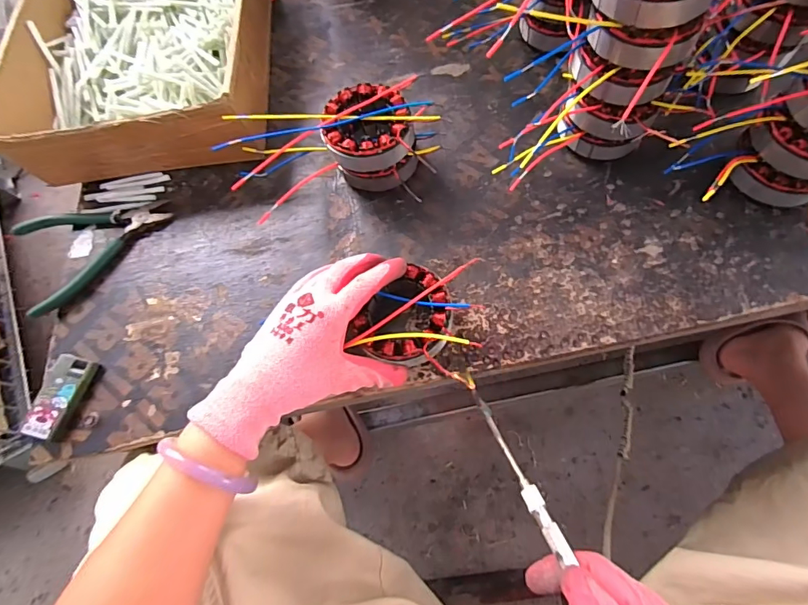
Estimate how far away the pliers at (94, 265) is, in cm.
46.3
